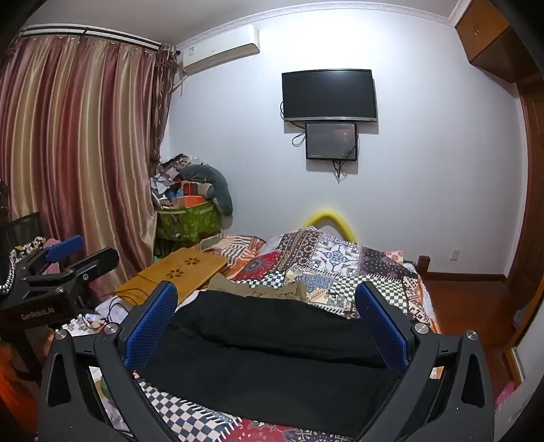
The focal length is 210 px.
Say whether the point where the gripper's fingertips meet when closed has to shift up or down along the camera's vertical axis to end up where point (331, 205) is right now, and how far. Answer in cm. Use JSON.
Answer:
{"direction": "up", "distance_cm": 20.3}

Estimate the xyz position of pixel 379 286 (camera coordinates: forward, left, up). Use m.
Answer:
(0.623, -0.391, -0.208)

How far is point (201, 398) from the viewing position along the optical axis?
0.258 meters

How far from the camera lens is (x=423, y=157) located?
122.3 centimetres

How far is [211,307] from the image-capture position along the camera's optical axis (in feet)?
1.795

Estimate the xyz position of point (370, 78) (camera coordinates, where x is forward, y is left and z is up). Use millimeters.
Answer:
(1146, -796, 1115)

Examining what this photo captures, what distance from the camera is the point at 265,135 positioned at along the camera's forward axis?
168.7 centimetres

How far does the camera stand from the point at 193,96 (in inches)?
71.93

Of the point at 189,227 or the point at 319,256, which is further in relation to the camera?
the point at 189,227

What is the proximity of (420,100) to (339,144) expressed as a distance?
0.830 m

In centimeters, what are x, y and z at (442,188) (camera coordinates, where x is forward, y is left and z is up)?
(121.4, -142.2, 29.8)

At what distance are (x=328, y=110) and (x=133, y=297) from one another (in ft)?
5.486

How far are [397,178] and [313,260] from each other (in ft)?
3.654

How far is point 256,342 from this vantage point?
15.60 inches

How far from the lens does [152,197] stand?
5.814 feet

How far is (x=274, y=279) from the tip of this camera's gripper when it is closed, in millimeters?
621

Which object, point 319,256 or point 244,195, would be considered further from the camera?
point 244,195

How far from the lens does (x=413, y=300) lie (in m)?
0.527

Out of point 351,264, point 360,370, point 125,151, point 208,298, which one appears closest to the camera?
point 360,370

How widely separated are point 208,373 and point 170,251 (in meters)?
1.896

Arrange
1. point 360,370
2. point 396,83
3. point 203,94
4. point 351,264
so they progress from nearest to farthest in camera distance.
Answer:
point 360,370 → point 351,264 → point 396,83 → point 203,94

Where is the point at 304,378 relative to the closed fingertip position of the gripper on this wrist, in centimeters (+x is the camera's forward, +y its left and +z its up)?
(17.5, -7.1, -24.3)

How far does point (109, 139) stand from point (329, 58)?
1977 millimetres

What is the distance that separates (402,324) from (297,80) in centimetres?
178.2

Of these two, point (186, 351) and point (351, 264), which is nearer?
point (186, 351)

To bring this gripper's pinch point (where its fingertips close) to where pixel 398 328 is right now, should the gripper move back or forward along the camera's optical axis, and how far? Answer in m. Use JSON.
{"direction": "back", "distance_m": 0.062}

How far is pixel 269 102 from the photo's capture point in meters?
1.577
